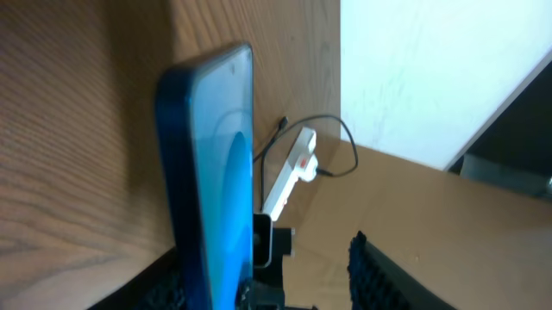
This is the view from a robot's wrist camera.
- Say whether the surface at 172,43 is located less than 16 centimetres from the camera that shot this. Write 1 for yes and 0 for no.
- 0
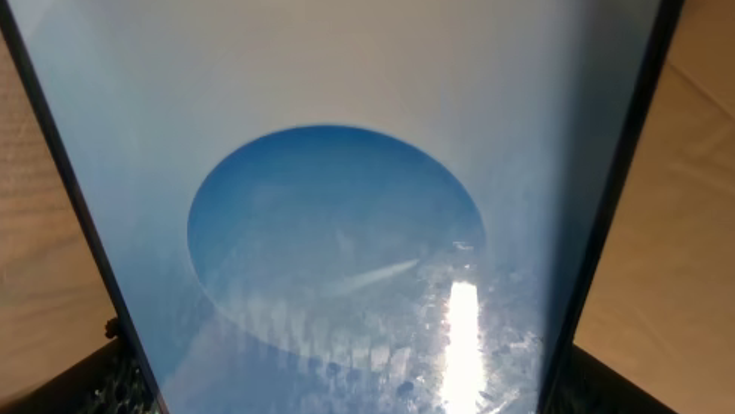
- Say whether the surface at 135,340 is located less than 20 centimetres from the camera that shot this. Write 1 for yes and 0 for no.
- 1
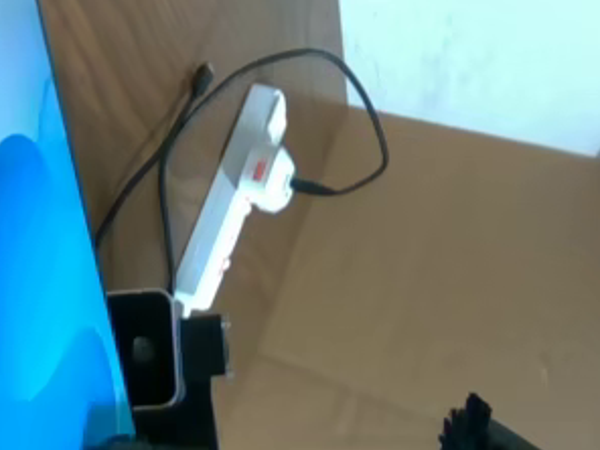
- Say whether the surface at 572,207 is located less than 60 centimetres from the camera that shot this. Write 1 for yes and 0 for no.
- 0
